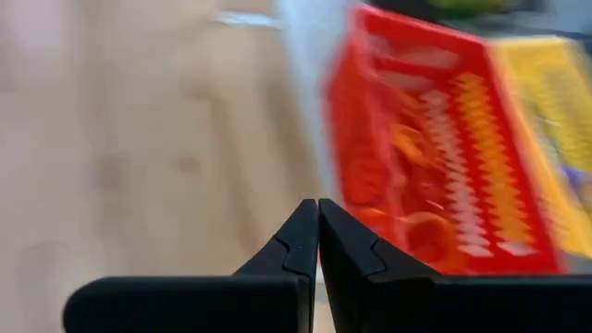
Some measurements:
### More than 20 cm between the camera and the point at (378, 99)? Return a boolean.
false

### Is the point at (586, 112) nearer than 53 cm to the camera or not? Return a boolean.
true

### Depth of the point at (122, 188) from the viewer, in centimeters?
about 26.0 cm

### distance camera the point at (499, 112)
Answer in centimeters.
about 18.8 cm

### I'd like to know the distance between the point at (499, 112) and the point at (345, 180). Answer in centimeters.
about 10.9 cm

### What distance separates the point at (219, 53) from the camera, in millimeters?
about 336 mm

